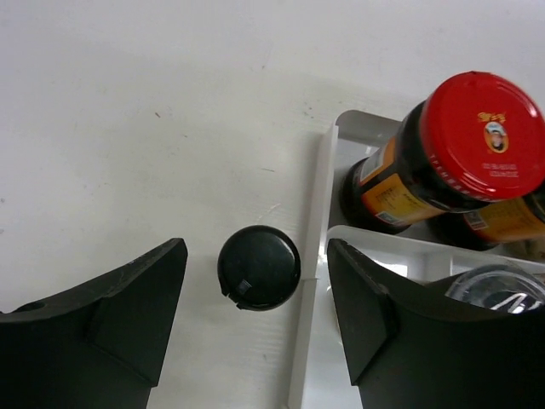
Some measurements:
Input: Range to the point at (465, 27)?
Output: Relative to the camera, the point at (465, 27) sits at a depth of 35.0 cm.
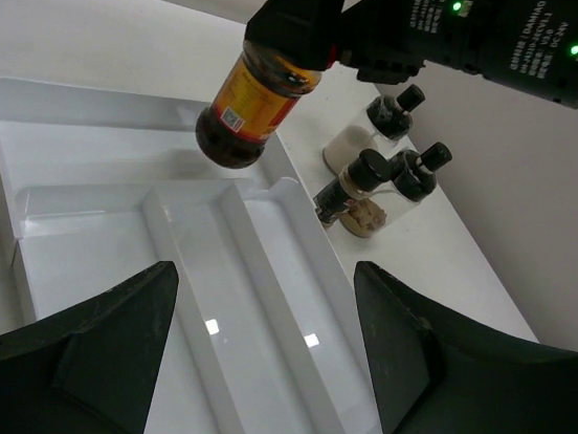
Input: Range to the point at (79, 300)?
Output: Relative to the camera, the point at (79, 300) sits at a depth of 27.5 cm.
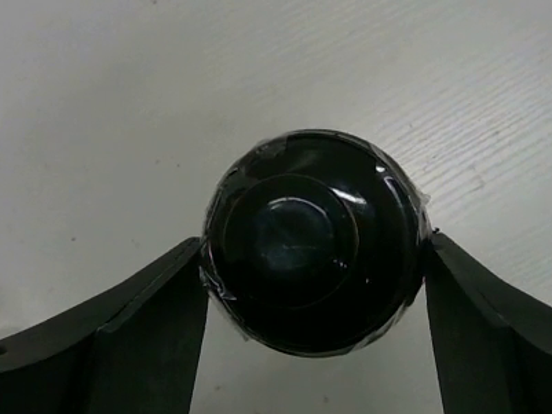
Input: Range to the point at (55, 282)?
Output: Relative to the camera, the point at (55, 282) sits at a depth of 26.6 cm.
